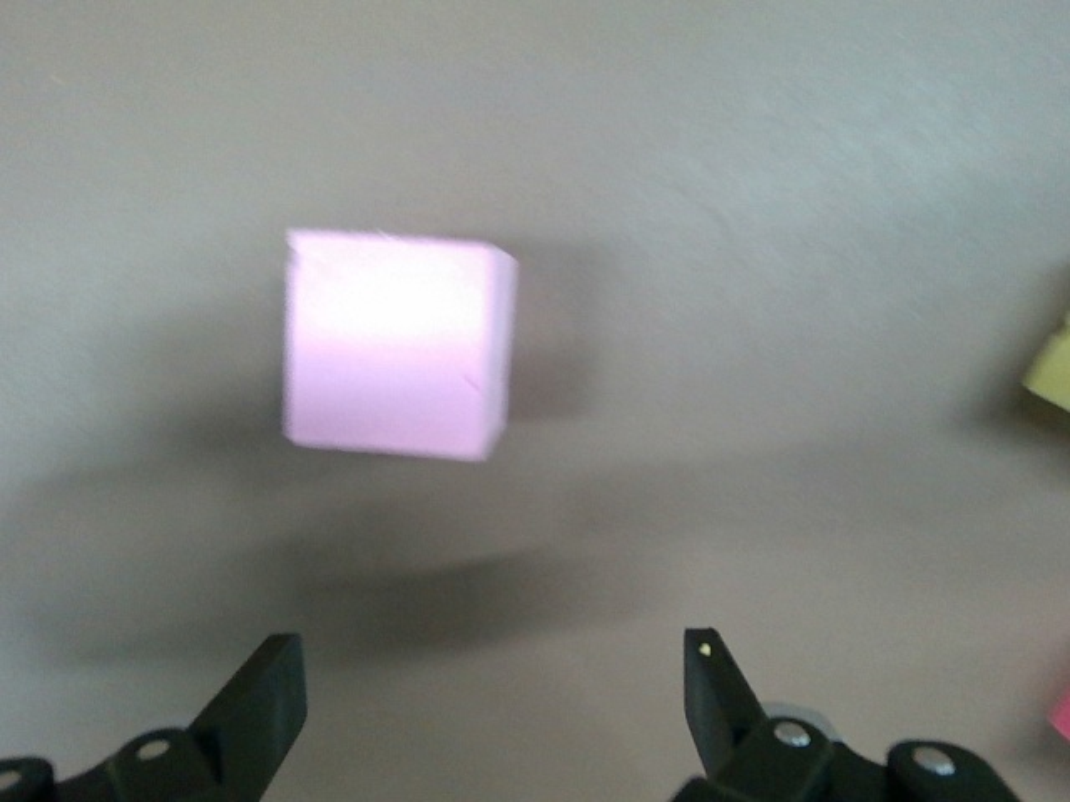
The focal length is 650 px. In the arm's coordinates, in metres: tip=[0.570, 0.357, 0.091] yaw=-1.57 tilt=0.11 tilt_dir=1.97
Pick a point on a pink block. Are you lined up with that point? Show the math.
Pink block: at (395, 345)
Spot straight below the gripper: (532, 519)
Gap right in the image: about -0.033 m
Gap up in the image: about 0.073 m
Image right, in the arm's axes = (cos(yaw), sin(yaw)) = (cos(-1.57), sin(-1.57)) = (0.001, -1.000)
Image up, in the arm's axes = (-sin(yaw), cos(yaw)) = (1.000, 0.001)
Move = gap right * image right + gap up * image up = -0.033 * (0.001, -1.000) + 0.073 * (1.000, 0.001) = (0.073, 0.033) m
New position = tip + move = (0.570, 0.357) + (0.073, 0.033) = (0.643, 0.390) m
Distance to move = sqrt(0.073^2 + 0.033^2) = 0.080 m
Lined up (within 0.02 m)? 0.080 >= 0.02, so no
